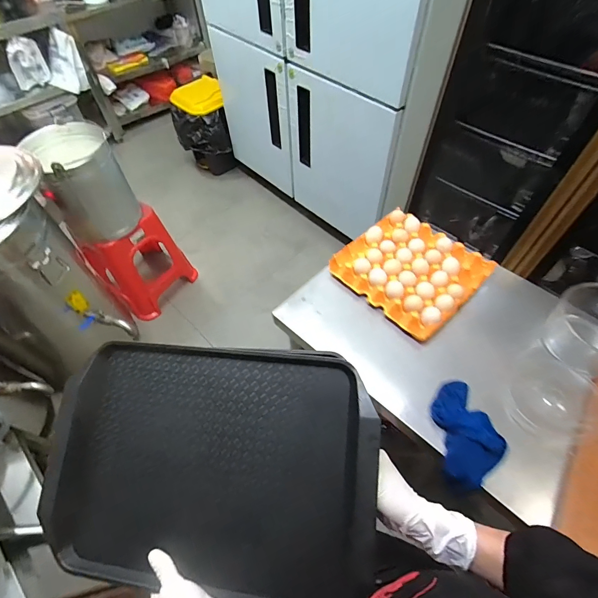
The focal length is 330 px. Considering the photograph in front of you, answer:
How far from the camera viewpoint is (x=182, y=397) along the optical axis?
456 mm

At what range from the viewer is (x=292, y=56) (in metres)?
1.411

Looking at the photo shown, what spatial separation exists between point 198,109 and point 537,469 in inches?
87.67

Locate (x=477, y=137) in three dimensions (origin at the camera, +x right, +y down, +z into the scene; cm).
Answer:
(66.2, -59.3, 127.4)

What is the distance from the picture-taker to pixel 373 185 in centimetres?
150.2

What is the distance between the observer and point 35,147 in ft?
3.811

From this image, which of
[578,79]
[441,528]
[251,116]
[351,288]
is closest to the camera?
[441,528]

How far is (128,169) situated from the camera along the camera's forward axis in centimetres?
232.8

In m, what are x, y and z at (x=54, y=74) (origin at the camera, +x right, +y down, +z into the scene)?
(-1.491, -1.363, 2.147)

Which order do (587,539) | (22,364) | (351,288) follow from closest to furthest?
(587,539) → (351,288) → (22,364)

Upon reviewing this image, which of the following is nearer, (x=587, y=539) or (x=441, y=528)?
(x=441, y=528)

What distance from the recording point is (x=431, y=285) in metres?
0.749

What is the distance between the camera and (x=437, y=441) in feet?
2.026

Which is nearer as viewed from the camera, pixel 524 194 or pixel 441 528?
pixel 441 528

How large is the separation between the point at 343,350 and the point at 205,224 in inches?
64.89

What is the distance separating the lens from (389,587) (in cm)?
33.5

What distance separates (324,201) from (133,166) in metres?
1.415

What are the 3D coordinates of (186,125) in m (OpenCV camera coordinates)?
(-0.668, -1.027, 2.067)

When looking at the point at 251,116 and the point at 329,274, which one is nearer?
the point at 329,274

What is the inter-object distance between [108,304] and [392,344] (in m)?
1.193

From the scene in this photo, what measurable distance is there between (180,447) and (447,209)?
1.577 metres

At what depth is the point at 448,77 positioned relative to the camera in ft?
4.003

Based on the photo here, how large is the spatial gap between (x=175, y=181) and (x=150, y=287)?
3.229 ft
